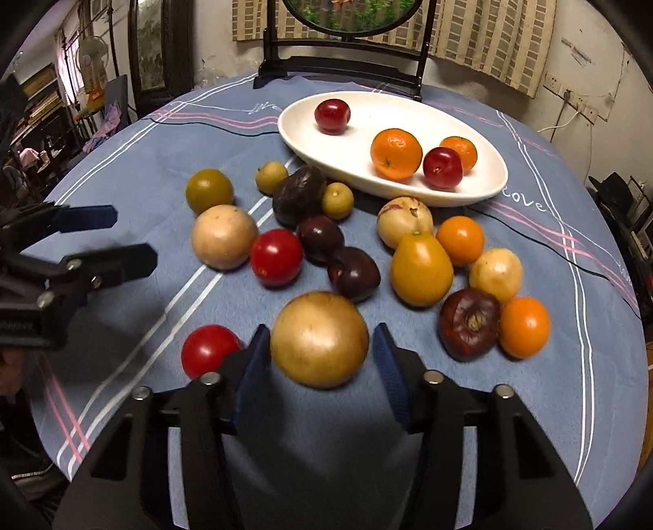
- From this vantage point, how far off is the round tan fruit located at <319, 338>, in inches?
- 3.9 in
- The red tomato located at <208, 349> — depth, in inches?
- 3.9 in
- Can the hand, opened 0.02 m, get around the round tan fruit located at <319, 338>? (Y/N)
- N
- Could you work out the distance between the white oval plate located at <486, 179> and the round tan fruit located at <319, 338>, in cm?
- 23.9 cm
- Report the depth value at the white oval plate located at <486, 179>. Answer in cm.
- 21.2 cm
